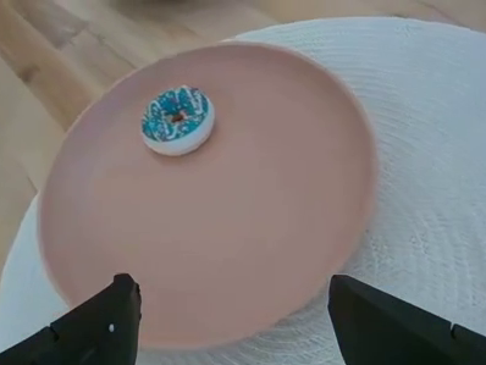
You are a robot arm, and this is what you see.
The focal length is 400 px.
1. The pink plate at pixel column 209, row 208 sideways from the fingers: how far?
left: 0.2 cm
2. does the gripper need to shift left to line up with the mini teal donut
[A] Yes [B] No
[A] Yes
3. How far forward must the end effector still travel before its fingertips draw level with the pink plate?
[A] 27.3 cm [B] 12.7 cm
[B] 12.7 cm
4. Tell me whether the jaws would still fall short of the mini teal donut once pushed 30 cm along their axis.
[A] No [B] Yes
[A] No
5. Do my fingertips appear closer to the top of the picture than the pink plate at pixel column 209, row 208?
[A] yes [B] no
[B] no
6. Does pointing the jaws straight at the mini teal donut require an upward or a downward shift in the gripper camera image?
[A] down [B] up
[B] up
